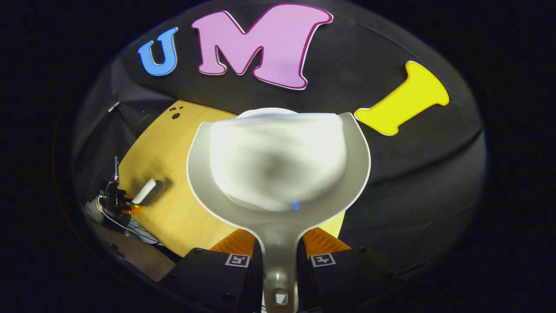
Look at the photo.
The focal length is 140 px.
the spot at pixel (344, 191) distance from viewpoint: 13.4 cm
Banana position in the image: Can't see any Banana
